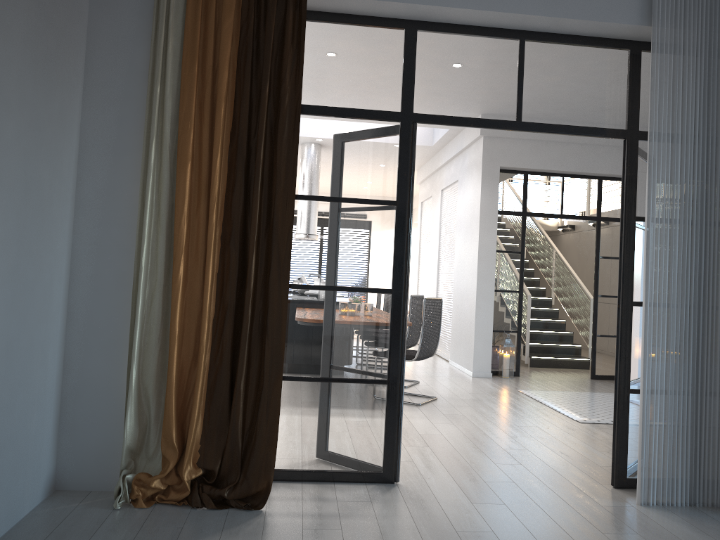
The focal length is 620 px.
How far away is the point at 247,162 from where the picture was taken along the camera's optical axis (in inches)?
128

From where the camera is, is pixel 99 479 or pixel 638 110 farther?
pixel 638 110

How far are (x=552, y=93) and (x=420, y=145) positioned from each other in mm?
6255

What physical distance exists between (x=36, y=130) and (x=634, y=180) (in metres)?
3.25

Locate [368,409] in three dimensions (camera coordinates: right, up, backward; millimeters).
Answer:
(46, -895, -3580)

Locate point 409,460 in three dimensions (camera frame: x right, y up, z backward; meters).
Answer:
(0.32, -1.35, -4.05)

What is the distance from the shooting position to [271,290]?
125 inches

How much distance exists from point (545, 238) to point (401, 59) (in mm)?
8250

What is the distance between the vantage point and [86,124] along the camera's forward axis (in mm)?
3272

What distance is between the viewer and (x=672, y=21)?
3.57m

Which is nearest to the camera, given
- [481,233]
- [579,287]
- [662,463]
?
[662,463]

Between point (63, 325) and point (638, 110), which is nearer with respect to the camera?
point (63, 325)

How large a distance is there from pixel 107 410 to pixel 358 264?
5.09 ft

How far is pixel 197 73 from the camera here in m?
3.26

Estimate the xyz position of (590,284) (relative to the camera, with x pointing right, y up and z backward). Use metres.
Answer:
(4.59, -0.61, -12.42)

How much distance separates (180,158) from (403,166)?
4.11 ft

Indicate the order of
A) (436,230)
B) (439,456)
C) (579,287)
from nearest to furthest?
(439,456)
(579,287)
(436,230)

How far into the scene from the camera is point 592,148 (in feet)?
26.7

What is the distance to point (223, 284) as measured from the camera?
10.6 feet

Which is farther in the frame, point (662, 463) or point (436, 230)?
point (436, 230)

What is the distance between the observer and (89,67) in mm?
3285

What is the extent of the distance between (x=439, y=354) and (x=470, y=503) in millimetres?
6588

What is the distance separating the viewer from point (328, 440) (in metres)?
3.55
